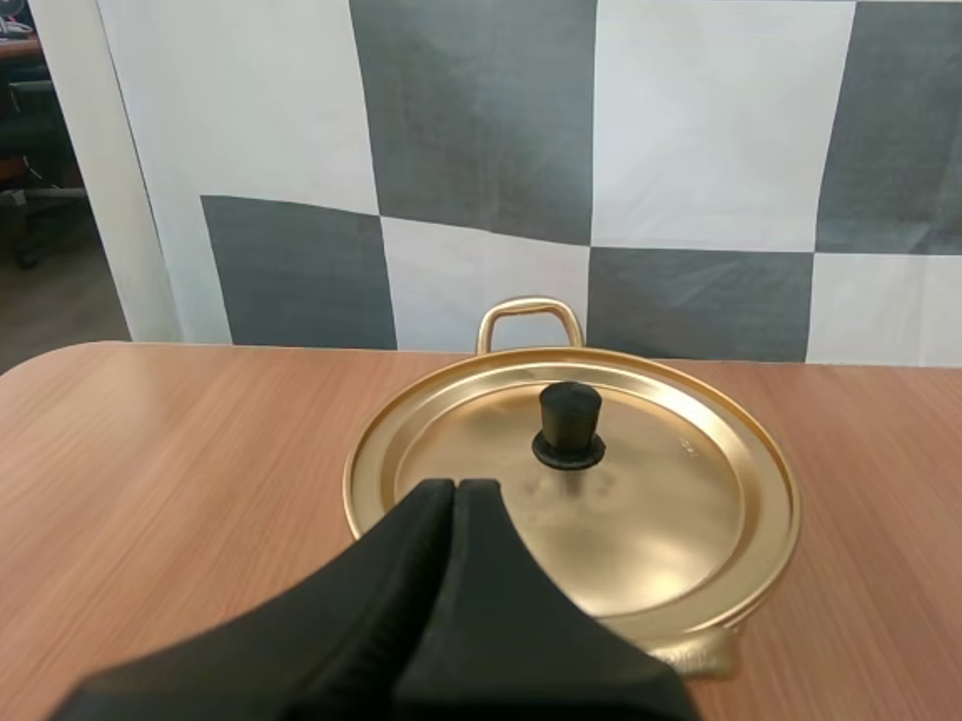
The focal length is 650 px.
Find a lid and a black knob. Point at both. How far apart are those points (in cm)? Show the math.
Lid: at (648, 496), depth: about 23.6 cm
Black knob: at (568, 443), depth: about 24.3 cm
Difference in the image plane: about 3.4 cm
Depth difference = 24.3 - 23.6 = 0.7 cm
Total distance = sqrt(difference in the image plane^2 + depth difference^2) = sqrt(3.4^2 + 0.7^2) = 3.5 cm
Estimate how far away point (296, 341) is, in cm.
54.8
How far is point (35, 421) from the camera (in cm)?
38.8
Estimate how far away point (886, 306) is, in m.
0.452
